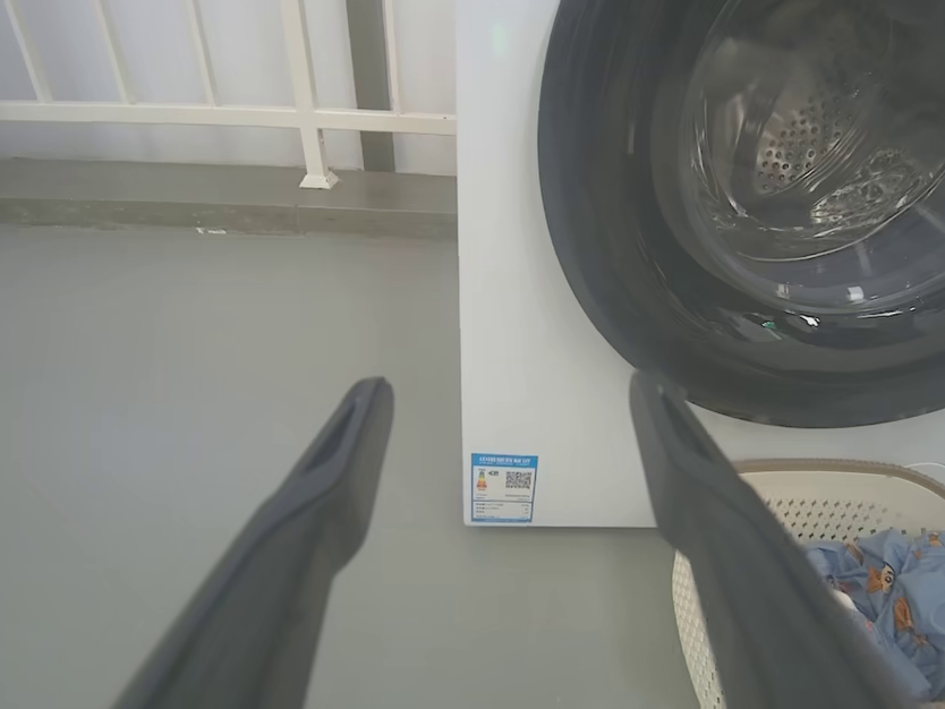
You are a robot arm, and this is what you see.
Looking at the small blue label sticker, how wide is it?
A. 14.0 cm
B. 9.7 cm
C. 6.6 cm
C
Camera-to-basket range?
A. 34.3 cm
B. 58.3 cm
B
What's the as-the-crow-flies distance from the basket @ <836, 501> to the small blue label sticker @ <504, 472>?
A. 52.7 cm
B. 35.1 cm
B
